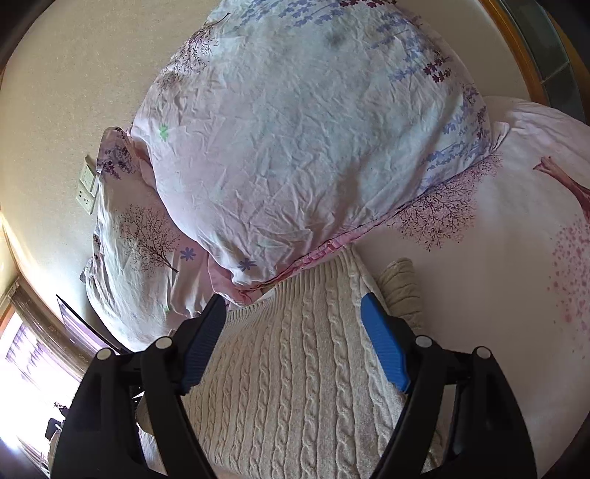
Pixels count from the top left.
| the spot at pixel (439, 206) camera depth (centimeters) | 21 |
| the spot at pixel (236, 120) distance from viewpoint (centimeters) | 18 |
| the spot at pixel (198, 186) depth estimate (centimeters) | 22 |
